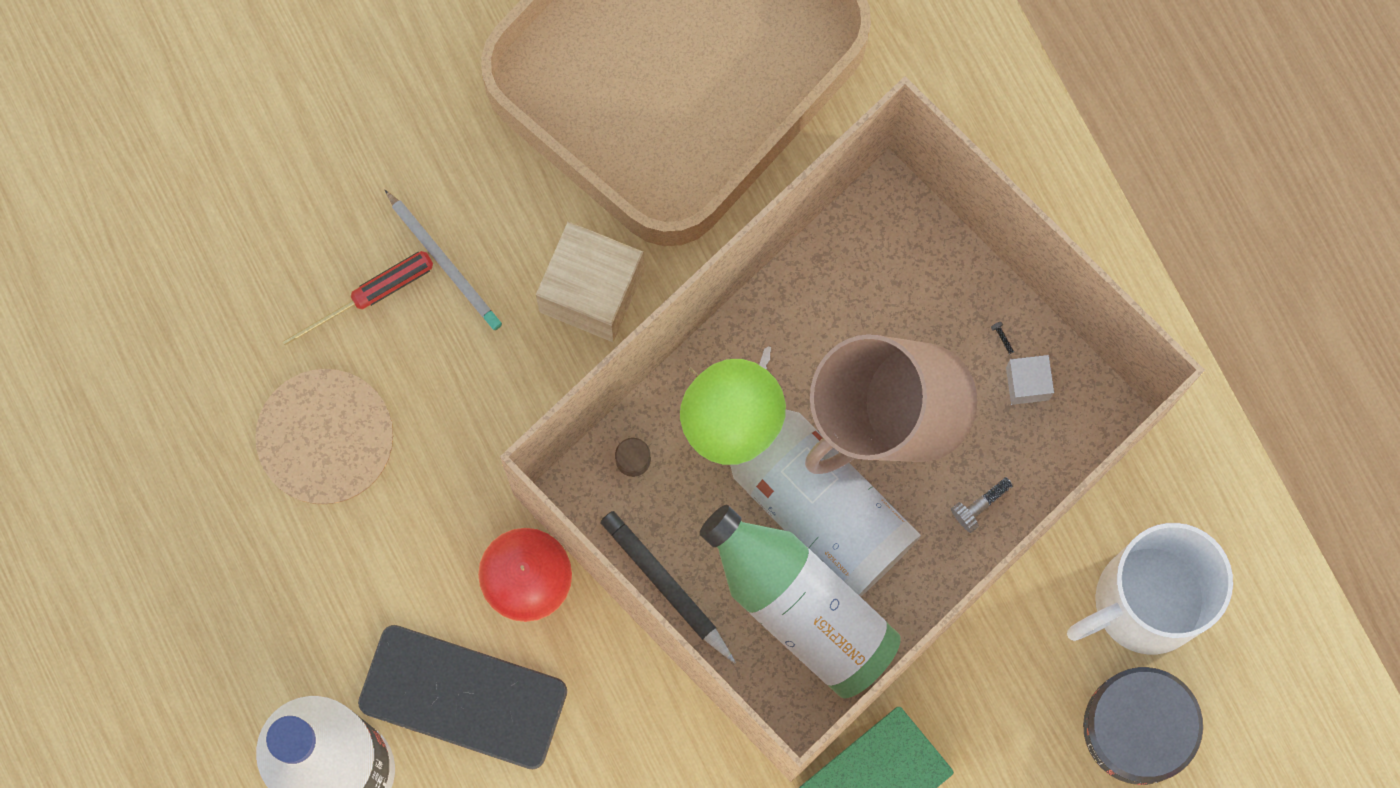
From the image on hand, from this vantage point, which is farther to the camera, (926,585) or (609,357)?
(926,585)

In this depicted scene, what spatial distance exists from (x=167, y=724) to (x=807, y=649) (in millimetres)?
483

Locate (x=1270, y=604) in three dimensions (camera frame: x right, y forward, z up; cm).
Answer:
(42.9, 217.2, -15.8)

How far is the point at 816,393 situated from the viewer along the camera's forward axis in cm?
205.4

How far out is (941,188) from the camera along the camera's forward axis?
220.3 centimetres

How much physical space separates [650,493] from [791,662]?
0.545 ft

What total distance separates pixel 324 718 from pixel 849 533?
1.370 feet

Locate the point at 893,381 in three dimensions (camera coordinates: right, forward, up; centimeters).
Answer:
(14.3, 213.7, 0.9)

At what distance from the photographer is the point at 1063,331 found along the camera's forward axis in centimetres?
220.9

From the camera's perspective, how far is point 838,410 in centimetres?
209.1

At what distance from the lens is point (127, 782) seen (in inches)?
84.31

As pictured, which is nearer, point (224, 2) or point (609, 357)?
point (609, 357)

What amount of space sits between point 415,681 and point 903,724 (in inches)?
14.32

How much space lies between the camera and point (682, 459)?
2188 mm

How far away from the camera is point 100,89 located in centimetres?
224.5

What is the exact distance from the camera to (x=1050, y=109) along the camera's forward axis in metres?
2.25

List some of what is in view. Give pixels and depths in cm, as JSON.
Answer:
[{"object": "bolt", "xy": [979, 505], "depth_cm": 216.5}, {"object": "phone", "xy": [463, 697], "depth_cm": 214.7}]
